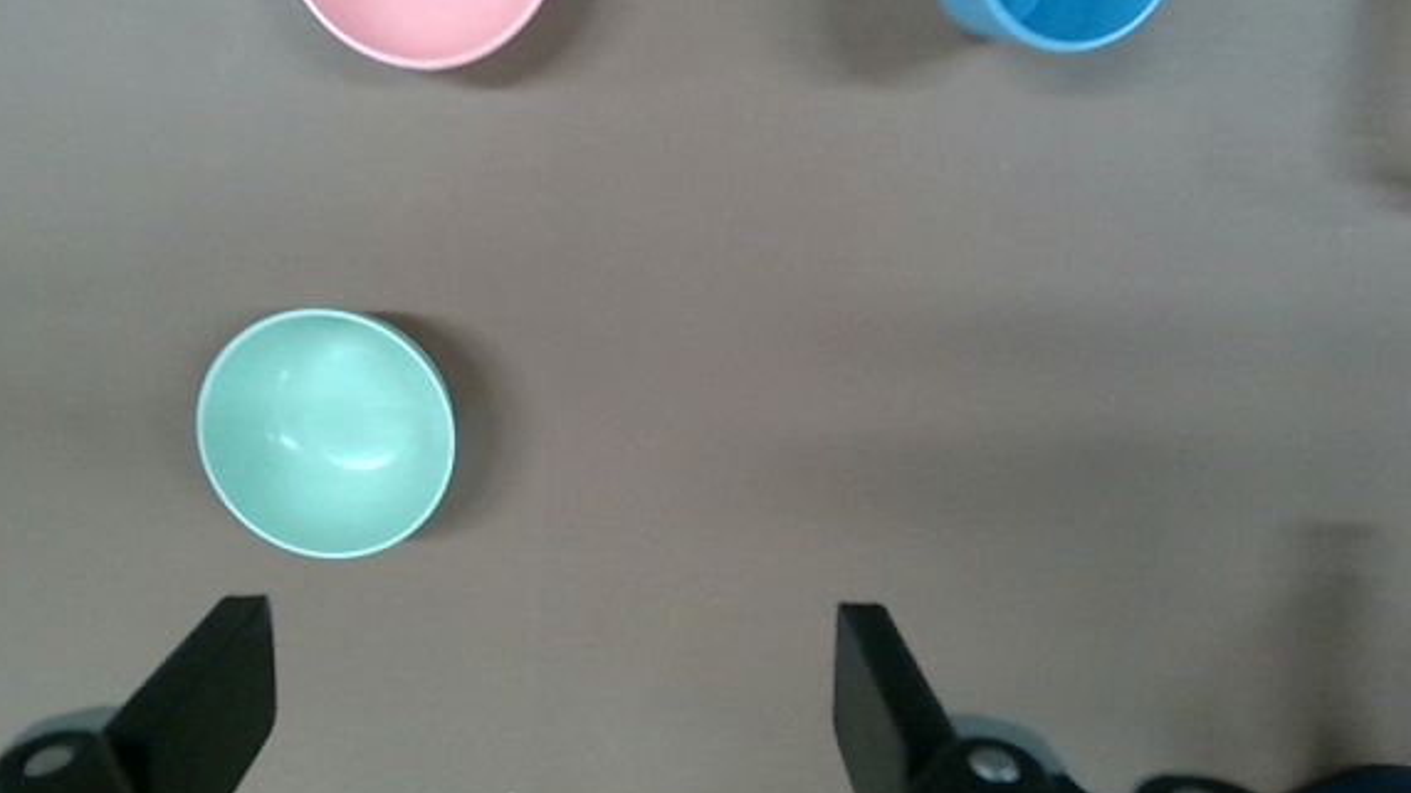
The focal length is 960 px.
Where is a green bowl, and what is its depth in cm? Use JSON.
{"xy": [327, 426], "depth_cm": 54.9}
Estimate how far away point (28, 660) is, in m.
0.58
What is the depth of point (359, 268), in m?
0.54
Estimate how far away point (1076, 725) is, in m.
0.56
